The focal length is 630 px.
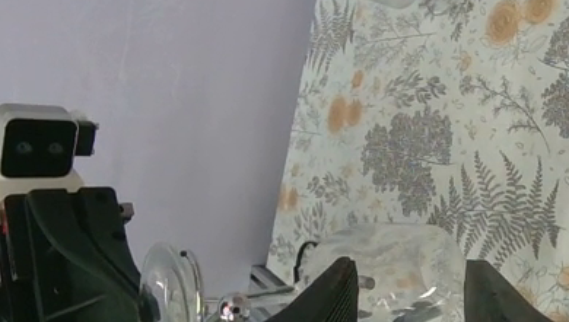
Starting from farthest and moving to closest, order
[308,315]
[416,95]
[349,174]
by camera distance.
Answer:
[349,174] > [416,95] > [308,315]

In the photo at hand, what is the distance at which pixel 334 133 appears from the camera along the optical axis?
0.756 m

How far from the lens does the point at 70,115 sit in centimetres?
44.8

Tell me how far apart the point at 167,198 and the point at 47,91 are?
18.8 centimetres

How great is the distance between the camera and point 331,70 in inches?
30.76

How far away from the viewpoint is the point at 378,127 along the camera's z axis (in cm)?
66.6

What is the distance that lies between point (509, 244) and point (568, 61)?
0.146 metres

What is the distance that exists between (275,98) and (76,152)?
0.470 metres

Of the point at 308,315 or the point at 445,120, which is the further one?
the point at 445,120

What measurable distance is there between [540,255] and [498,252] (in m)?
0.044

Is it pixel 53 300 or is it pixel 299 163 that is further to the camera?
pixel 299 163

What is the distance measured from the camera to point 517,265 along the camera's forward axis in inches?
18.06

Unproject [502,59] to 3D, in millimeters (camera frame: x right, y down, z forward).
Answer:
(180, -85, 504)

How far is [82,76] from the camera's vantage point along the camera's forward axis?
2.642ft

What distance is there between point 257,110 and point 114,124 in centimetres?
18.1

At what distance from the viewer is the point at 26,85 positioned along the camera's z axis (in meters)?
0.787

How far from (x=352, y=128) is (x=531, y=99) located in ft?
0.900

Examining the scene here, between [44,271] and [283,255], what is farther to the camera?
[283,255]

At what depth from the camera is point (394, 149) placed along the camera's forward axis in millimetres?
633

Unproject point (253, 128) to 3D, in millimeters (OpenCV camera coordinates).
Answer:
(-38, -43, 891)

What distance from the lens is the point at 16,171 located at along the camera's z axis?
1.411 feet

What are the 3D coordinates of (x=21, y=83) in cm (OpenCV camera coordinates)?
(-28.8, -8.5, 78.4)

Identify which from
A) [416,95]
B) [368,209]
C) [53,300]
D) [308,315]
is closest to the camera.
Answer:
[308,315]
